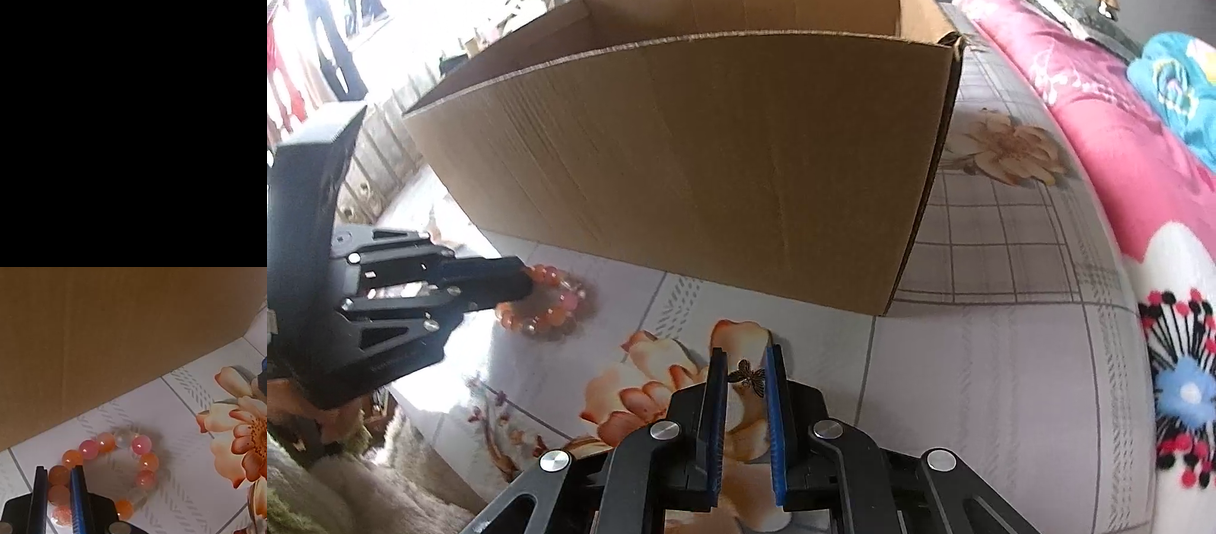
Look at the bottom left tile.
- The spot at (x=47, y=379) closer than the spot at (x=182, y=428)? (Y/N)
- Y
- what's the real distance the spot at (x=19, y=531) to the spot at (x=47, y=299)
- 6.9 centimetres
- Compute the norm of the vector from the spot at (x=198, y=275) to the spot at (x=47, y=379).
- 7.6 centimetres
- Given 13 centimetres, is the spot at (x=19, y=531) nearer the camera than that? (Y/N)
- Y
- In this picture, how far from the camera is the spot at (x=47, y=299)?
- 7.1 centimetres
